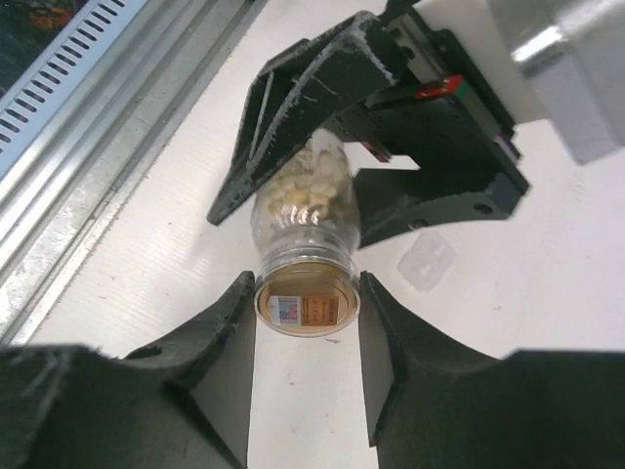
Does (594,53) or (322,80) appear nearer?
(594,53)

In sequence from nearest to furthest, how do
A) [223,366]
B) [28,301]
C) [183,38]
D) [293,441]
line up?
[223,366]
[293,441]
[28,301]
[183,38]

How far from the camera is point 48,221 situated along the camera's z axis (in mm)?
316

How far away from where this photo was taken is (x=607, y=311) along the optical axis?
51.5 centimetres

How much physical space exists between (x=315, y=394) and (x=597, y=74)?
33.9 cm

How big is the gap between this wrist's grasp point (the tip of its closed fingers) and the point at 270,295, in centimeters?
1.9

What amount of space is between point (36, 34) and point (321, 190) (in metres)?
0.340

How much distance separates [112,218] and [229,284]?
117mm

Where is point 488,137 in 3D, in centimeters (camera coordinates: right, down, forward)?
(6.5, -3.7, 14.0)

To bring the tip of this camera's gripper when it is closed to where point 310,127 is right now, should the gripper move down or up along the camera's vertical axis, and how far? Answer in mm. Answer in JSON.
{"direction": "up", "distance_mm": 61}

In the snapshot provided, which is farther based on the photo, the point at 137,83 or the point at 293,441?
the point at 137,83

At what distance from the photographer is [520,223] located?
484 millimetres

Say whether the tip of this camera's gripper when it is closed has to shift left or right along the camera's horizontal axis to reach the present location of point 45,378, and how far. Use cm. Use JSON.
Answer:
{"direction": "left", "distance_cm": 2.2}

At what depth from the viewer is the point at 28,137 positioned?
0.319m

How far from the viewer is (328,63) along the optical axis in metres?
0.122

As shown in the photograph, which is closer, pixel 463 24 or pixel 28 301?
pixel 463 24

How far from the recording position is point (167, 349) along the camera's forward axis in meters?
0.077

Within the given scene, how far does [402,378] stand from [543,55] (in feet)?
0.259

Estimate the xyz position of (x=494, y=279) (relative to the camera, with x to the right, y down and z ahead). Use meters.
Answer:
(0.218, 0.052, 0.457)

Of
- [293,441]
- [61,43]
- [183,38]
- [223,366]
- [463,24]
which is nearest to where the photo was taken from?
[223,366]

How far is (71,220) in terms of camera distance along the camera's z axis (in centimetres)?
32.1

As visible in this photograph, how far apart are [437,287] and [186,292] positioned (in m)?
0.270

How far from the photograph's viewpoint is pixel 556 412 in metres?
0.031

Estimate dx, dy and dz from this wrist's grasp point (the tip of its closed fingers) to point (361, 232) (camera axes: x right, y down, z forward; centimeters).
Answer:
(2.5, -2.0, 4.2)

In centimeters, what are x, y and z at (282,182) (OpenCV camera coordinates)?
(-1.4, -2.4, 16.7)

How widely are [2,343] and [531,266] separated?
554mm

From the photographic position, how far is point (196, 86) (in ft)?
1.221
